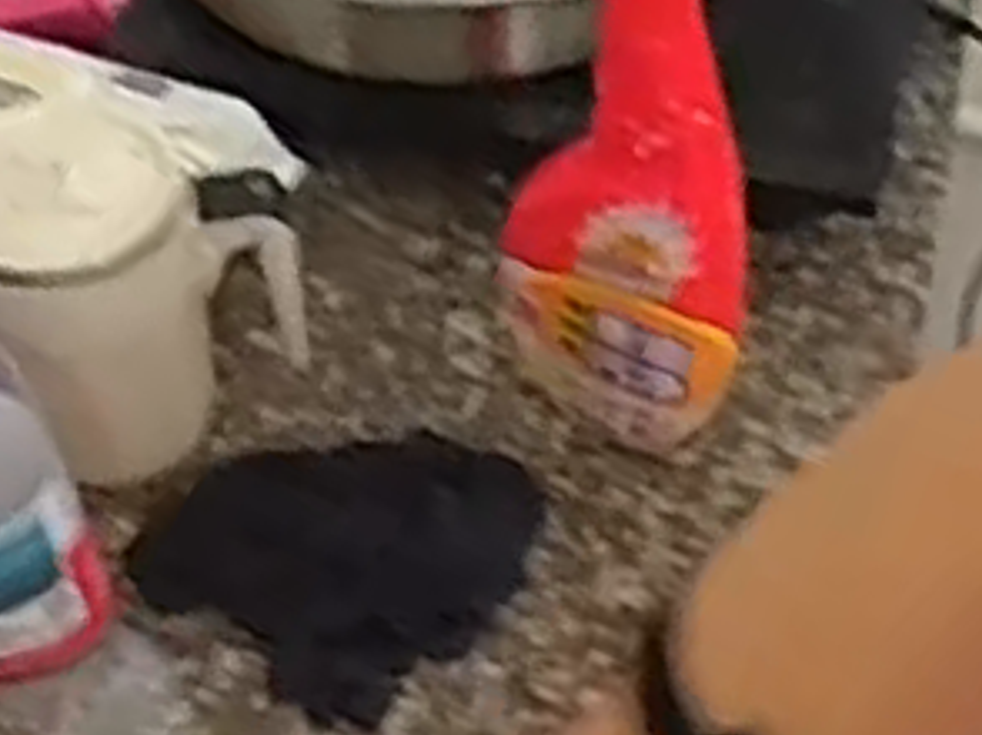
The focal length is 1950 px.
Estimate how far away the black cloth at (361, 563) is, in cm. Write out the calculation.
Endpoints: (125, 570), (529, 570)
Actual span ≈ 16.1 cm
Apparent span = 529 - 125 = 404 px
Distance = focal length × actual span / apparent span = 1950 × 16.1 / 404 = 77.7 cm
